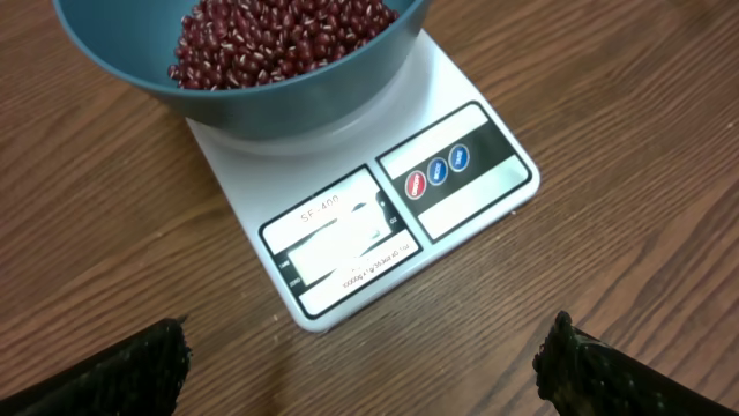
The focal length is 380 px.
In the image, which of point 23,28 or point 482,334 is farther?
point 23,28

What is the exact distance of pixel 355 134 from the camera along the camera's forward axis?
0.681ft

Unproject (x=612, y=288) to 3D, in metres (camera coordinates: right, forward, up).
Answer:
(0.127, 0.195, -0.041)

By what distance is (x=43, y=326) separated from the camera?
20.7 centimetres

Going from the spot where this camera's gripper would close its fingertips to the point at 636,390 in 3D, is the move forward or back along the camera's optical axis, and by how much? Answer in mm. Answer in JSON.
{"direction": "back", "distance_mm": 30}

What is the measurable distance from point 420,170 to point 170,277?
0.153 m

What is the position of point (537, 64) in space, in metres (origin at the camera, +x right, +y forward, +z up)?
(0.110, 0.245, 0.096)

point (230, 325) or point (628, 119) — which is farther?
point (628, 119)

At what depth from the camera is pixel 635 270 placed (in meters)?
0.198

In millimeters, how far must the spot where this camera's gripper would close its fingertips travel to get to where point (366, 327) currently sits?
105

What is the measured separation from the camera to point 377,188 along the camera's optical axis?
0.661ft

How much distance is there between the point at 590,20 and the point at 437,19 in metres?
0.105

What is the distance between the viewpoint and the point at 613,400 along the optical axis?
0.071 m

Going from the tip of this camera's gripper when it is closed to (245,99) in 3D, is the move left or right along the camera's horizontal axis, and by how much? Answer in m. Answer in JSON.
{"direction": "left", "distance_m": 0.043}

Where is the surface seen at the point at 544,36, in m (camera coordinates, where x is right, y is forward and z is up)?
(0.118, 0.252, 0.117)

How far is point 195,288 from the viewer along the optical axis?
20.9cm

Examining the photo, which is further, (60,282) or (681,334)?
(60,282)

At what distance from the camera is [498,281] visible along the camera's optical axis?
0.657 ft

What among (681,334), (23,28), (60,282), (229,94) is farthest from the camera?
(23,28)

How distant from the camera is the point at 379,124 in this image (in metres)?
0.211

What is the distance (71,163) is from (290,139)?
0.546 feet

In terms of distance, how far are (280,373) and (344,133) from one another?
129 mm

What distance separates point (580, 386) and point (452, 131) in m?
0.152

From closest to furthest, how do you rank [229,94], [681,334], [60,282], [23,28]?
1. [229,94]
2. [681,334]
3. [60,282]
4. [23,28]

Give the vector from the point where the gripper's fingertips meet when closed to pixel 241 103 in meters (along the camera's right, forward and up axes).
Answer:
(-0.045, 0.039, 0.072)

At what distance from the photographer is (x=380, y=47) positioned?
13.7cm

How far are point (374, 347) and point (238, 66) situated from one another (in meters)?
0.157
